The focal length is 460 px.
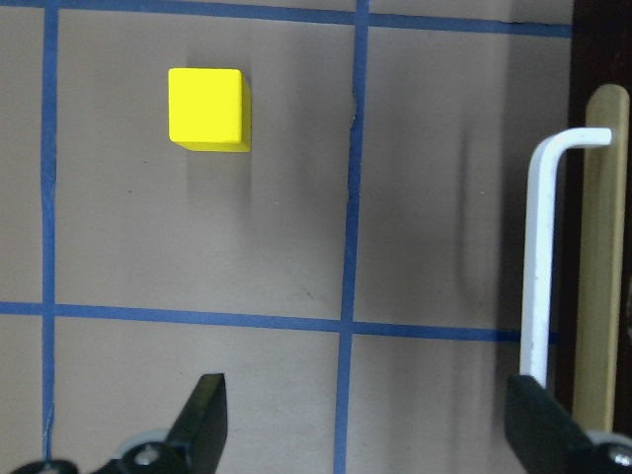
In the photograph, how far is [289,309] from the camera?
0.38 m

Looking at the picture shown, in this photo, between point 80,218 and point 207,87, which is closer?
point 207,87

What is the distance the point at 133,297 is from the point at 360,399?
204 millimetres

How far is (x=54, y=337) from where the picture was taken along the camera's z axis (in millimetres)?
376

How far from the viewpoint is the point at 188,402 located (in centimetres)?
12.3

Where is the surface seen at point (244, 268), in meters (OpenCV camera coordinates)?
(-0.064, 0.026, 0.373)

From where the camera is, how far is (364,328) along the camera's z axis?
0.38 meters

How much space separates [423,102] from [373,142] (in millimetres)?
50

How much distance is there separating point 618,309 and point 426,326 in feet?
0.57

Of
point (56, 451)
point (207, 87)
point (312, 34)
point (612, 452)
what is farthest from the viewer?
point (56, 451)

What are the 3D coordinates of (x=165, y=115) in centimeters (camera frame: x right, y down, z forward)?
(-12.5, -9.5, 36.2)

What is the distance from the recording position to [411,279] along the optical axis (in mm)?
375

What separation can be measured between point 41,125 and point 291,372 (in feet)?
0.91

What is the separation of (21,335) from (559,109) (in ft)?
1.54

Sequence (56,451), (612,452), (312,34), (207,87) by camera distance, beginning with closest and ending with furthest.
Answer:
1. (612,452)
2. (207,87)
3. (312,34)
4. (56,451)

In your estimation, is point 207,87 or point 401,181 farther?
point 401,181

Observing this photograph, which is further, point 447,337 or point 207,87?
point 447,337

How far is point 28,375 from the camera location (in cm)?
37.8

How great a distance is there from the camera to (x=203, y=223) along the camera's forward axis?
14.58 inches

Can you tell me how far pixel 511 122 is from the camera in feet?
1.20

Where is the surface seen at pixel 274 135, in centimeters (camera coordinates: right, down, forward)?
(-4.0, -7.9, 36.5)

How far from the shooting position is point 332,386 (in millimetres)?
381
